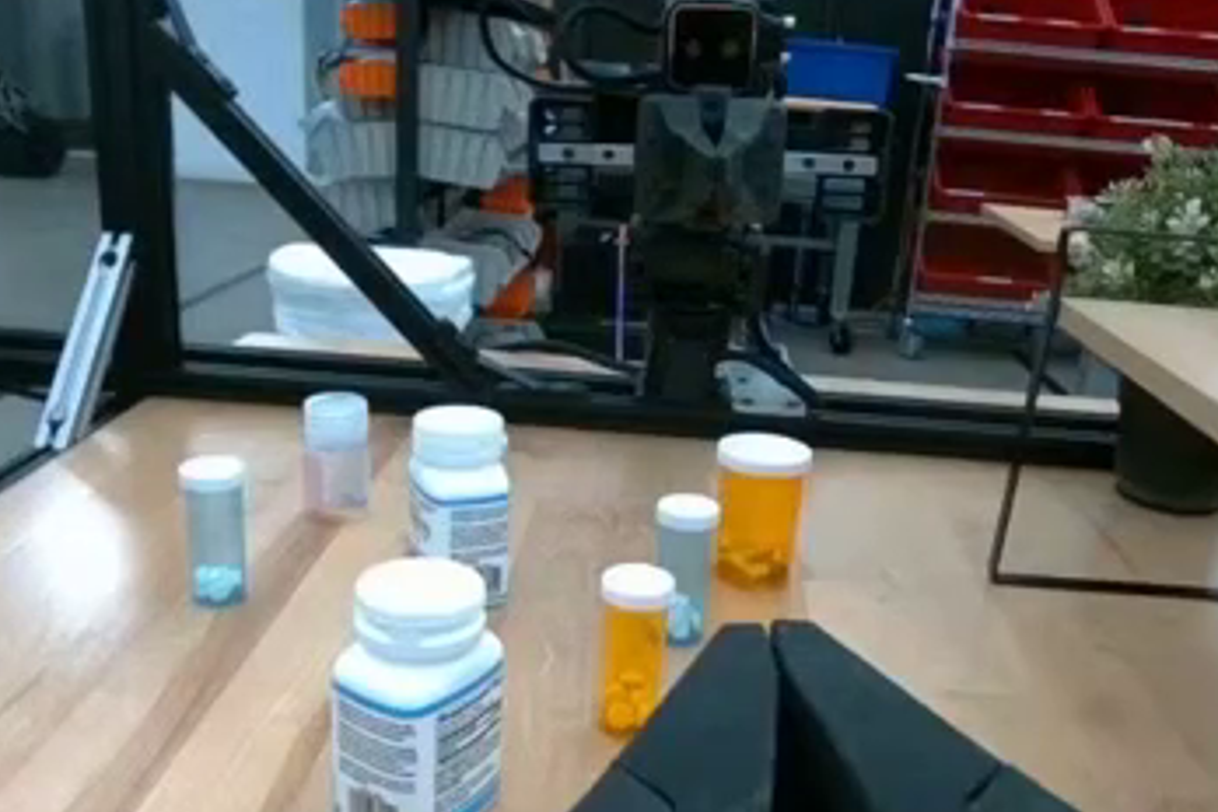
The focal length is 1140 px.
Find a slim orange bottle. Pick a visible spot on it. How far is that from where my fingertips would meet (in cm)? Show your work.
Where the fingertips would meet: pixel (761, 665), depth ~ 10.9 cm
Slim orange bottle: pixel (761, 460), depth ~ 53.4 cm
Forward = object depth - fingertip depth = 53.4 - 10.9 = 42.5 cm
Right of the fingertips ~ 4.1 cm
Down from the fingertips ~ -2.4 cm
Distance = sqrt(forward**2 + right**2 + down**2) = sqrt(42.5**2 + 4.1**2 + (-2.4)**2) = 42.8 cm
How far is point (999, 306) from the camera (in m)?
4.45
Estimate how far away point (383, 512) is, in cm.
61.0
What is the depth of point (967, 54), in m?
4.04
